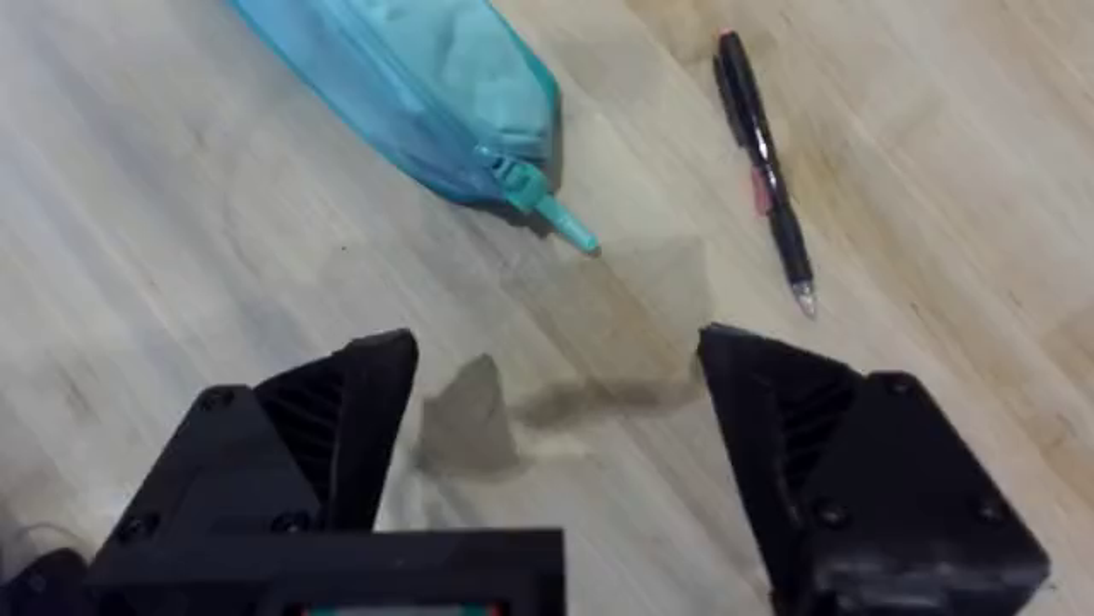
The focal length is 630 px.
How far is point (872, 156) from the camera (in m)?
0.31
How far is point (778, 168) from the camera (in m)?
0.30
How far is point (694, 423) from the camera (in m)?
0.30
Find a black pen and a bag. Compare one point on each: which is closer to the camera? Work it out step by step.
Black pen: pixel (739, 88), depth: about 30.3 cm
Bag: pixel (423, 69), depth: about 23.0 cm
Depths: 23.0 < 30.3
Answer: bag
